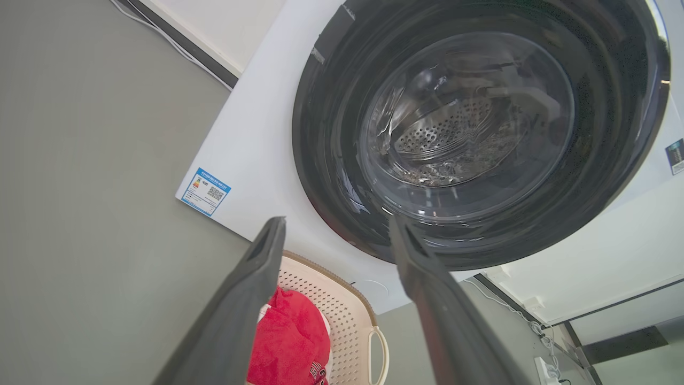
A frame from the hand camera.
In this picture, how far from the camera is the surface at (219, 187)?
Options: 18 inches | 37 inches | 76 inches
18 inches
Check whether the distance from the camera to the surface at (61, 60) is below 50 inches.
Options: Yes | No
Yes
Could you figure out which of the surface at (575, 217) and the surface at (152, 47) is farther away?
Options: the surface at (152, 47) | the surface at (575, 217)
the surface at (152, 47)
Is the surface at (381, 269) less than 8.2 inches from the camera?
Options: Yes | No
No
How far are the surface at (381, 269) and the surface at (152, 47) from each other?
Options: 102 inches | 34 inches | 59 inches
34 inches
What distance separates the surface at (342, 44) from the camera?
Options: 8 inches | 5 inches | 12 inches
12 inches
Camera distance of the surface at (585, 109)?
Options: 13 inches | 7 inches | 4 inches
13 inches
